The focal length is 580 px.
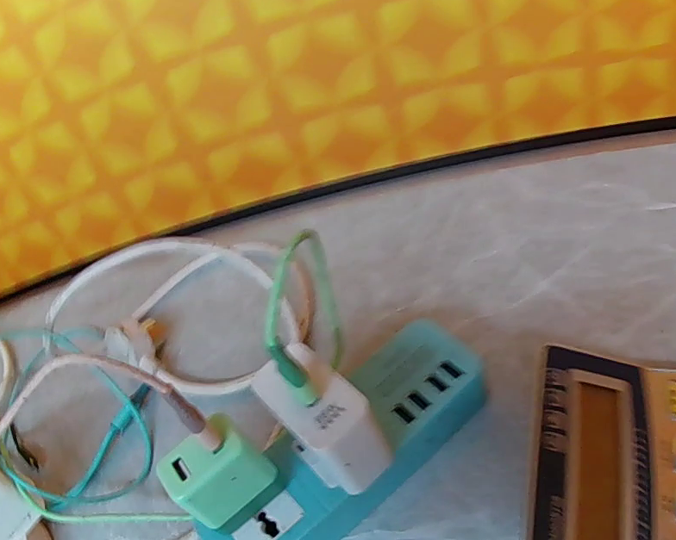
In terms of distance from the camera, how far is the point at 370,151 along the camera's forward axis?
43.3 cm

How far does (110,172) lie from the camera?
429 millimetres

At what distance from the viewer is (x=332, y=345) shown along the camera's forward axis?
339 mm

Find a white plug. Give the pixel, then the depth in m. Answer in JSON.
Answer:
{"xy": [323, 423], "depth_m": 0.214}

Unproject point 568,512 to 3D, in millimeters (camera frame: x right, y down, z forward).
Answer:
(92, 94, 200)

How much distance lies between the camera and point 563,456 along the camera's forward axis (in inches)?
8.51

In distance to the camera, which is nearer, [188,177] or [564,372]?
[564,372]

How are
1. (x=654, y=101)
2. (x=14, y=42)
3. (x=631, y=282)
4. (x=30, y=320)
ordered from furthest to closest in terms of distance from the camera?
(x=30, y=320), (x=654, y=101), (x=14, y=42), (x=631, y=282)

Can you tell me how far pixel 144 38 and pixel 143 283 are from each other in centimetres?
18.9

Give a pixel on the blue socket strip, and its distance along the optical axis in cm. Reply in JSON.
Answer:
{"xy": [409, 406], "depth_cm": 26.3}

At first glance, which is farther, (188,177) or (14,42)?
(188,177)

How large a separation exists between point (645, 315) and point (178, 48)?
1.110 ft

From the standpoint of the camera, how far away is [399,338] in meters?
0.29

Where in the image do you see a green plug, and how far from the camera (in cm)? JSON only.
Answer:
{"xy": [220, 474], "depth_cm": 21.9}

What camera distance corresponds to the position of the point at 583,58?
37.4 cm

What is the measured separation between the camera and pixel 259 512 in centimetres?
24.7

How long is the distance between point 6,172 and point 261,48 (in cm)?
23.6

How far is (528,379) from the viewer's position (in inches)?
11.30

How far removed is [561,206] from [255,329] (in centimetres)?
21.5

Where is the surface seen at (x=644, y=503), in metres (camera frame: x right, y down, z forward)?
(0.129, 0.094, 0.202)
